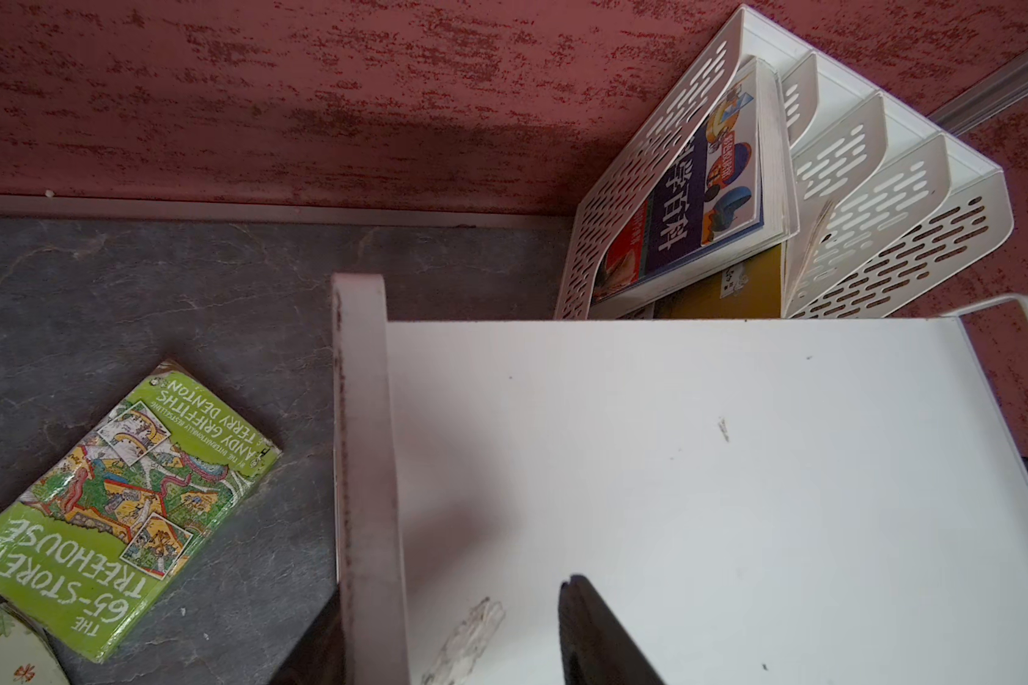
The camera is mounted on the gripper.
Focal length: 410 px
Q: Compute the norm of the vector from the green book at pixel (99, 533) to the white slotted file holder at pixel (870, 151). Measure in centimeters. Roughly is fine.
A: The distance is about 75 centimeters.
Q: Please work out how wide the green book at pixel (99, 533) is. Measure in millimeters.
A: Maybe 126 millimeters.
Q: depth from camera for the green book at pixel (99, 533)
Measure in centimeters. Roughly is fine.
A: I'd estimate 34 centimeters.
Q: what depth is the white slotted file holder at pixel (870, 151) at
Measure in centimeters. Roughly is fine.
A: Approximately 38 centimeters.
